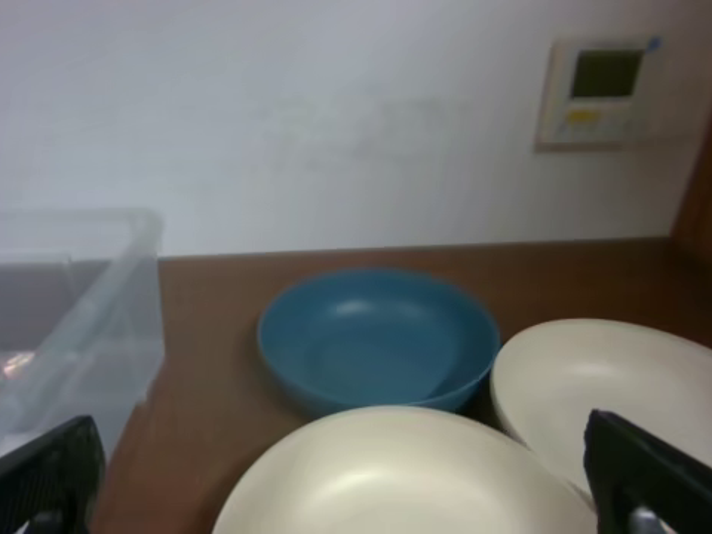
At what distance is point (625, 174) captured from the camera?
2.154ft

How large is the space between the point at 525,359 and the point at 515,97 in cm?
34.5

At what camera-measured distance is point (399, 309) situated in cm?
49.2

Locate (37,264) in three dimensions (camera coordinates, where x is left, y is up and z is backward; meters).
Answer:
(0.283, 0.002, -0.411)

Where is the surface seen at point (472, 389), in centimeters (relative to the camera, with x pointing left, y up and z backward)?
(-8.5, -8.9, -35.6)

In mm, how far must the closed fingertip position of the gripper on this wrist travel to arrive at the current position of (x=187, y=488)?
276

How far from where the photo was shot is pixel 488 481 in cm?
30.6

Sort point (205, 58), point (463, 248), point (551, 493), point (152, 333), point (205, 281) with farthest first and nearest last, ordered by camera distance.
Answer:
point (463, 248) → point (205, 281) → point (205, 58) → point (152, 333) → point (551, 493)

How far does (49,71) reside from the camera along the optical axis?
512 mm

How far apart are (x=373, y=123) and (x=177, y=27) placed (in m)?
0.24

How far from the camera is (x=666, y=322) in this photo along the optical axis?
20.32 inches

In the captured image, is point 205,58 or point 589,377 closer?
point 589,377

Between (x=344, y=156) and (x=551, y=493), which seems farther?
(x=344, y=156)

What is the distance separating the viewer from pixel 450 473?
316 millimetres

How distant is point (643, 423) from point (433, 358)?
167 millimetres

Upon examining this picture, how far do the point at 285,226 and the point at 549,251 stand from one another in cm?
35.9

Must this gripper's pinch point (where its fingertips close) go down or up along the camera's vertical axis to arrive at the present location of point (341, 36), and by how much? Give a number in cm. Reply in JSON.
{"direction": "up", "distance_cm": 29.2}

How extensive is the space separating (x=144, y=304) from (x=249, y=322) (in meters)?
0.14

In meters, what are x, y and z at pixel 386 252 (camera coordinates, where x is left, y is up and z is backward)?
(-0.040, 0.019, -0.654)

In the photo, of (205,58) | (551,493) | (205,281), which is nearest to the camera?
(551,493)

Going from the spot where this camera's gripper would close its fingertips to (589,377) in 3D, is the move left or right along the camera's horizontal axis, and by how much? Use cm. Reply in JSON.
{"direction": "right", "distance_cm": 20.4}

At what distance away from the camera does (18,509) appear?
0.07 meters

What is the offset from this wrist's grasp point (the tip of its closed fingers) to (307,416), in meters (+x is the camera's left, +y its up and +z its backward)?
(0.034, -0.084, -0.288)

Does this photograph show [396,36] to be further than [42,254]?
Yes

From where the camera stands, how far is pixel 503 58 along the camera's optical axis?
568 millimetres

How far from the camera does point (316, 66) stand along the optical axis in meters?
0.55

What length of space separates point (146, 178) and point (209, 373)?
286 millimetres
